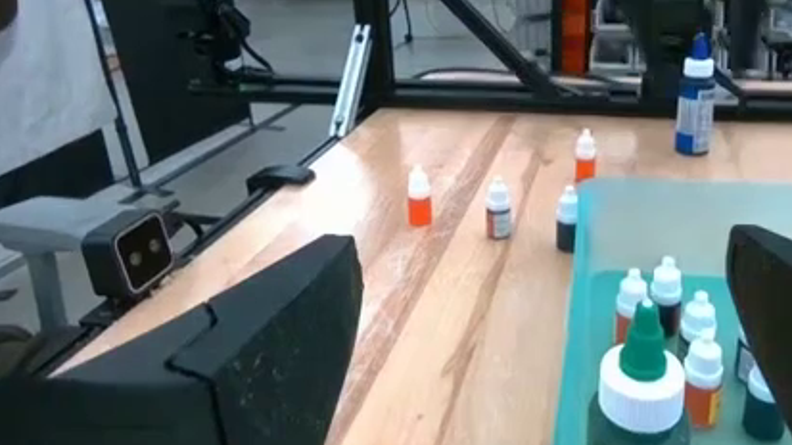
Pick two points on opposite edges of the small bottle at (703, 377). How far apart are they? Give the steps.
True size ≈ 4.6 cm
Edge pixels: (703, 334), (703, 428)
Apparent size = 428 − 334 = 94 px
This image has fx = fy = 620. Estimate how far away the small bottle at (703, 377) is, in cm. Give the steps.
Depth = focal length × true size / apparent size = 620 × 4.6 / 94 = 30.3 cm
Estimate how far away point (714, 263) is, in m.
0.421
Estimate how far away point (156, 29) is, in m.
2.554
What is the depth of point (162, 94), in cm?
262.1
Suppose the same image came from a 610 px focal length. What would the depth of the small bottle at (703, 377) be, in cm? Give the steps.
Depth = focal length × true size / apparent size = 610 × 4.6 / 94 = 29.9 cm
